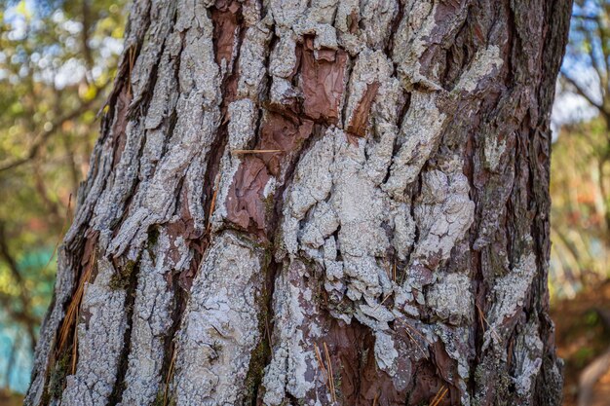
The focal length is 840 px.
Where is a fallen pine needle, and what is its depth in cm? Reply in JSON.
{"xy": [75, 304], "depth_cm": 77.6}
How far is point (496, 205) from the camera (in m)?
0.775
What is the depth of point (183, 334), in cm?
73.1
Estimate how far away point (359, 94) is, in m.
0.743
